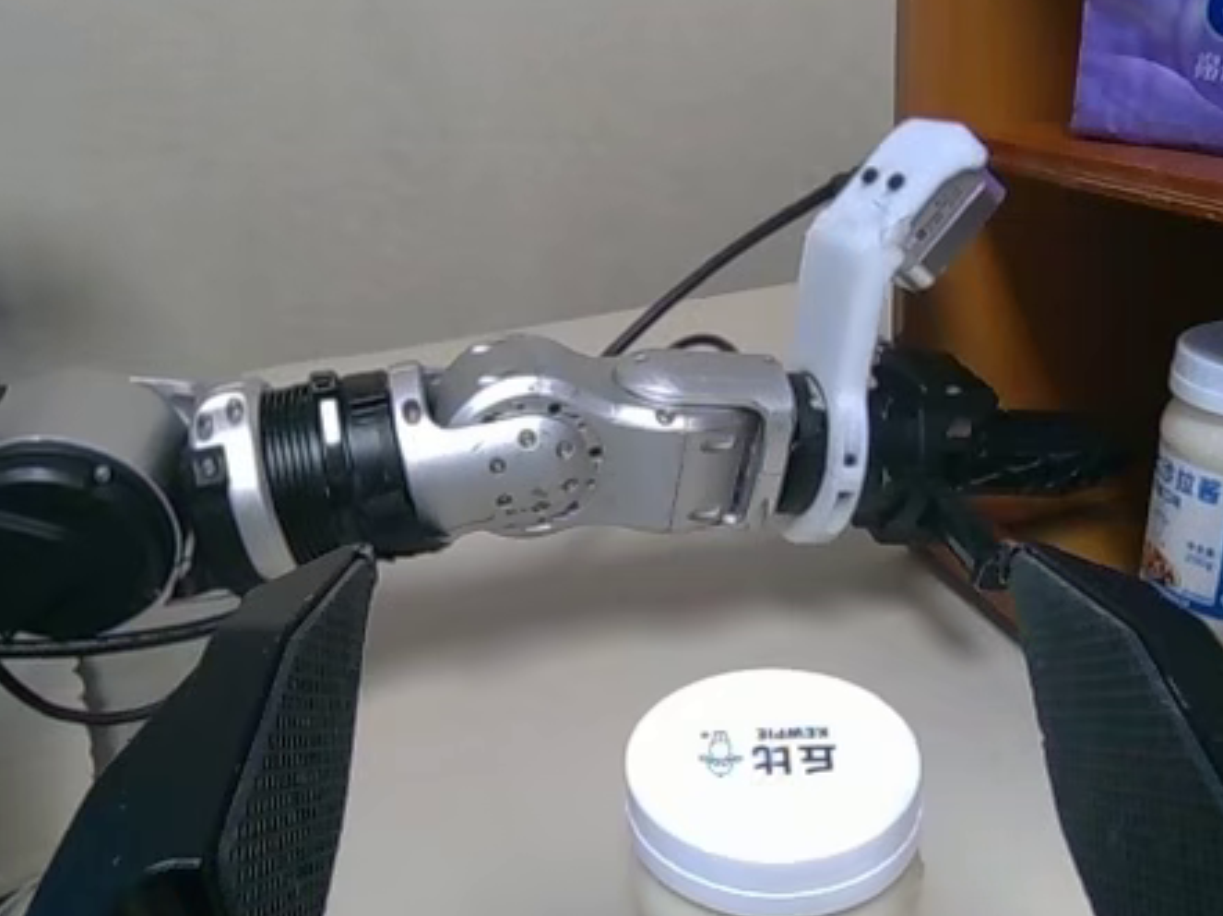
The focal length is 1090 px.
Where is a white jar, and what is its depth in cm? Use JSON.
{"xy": [773, 781], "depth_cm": 21.2}
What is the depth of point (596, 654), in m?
0.416
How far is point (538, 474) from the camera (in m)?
0.319
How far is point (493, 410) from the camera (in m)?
0.313
